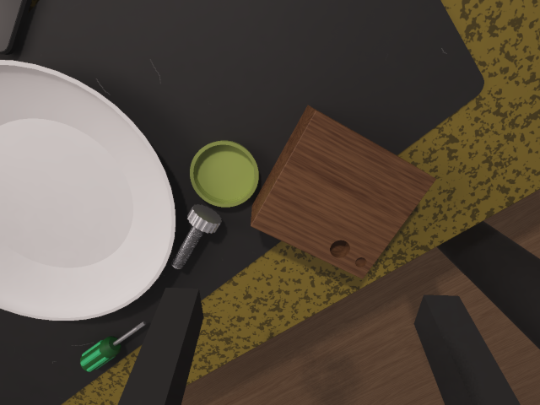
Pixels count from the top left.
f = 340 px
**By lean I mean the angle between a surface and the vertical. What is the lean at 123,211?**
~90°

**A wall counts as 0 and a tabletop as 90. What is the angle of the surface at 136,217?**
~70°

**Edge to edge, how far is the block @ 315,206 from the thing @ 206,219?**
~1 inch

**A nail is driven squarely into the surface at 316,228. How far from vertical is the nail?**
~0°

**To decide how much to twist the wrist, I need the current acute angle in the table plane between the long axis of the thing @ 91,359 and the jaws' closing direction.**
~38°

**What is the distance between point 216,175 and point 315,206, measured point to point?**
~4 inches

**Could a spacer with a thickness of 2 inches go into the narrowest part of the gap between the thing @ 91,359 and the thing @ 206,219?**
yep

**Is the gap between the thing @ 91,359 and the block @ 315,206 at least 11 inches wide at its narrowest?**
nope

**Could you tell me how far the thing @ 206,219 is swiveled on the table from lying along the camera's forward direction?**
~35°

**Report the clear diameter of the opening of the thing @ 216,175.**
~2 inches

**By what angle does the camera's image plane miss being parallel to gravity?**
~69°

